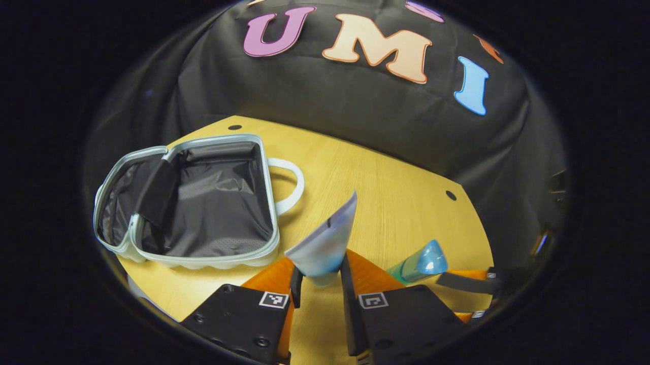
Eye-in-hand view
true distance the suitcase at (190, 203) to the point at (378, 172): 496 mm
d(the point at (234, 196), the point at (440, 100)): 685 mm
